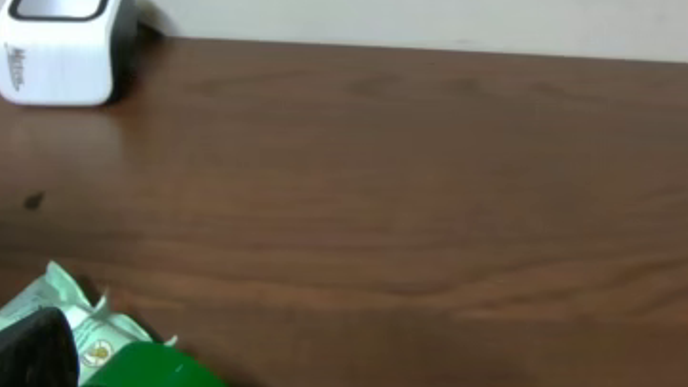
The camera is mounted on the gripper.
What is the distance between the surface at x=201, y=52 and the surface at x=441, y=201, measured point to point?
29.6 cm
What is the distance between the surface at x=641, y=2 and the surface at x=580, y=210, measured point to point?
27.8 cm
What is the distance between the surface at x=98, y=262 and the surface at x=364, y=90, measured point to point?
26.2 cm
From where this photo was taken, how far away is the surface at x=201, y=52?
57.6 cm
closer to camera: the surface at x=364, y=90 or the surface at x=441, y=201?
the surface at x=441, y=201
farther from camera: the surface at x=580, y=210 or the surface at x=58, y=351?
the surface at x=580, y=210
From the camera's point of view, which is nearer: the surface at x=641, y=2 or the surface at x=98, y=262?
the surface at x=98, y=262
